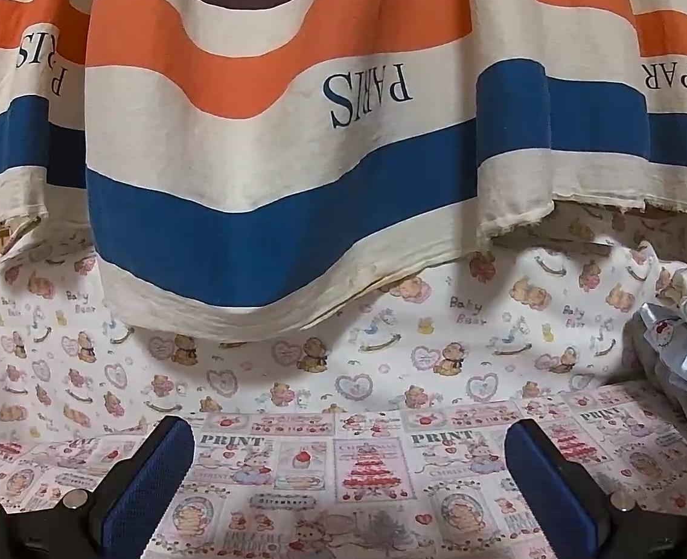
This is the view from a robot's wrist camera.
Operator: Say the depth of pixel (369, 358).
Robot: 33.5 cm
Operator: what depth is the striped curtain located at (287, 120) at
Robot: 21.5 cm
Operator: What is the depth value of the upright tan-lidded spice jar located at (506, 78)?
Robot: not in this picture
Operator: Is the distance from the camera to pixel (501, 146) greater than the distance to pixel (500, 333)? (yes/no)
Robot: no
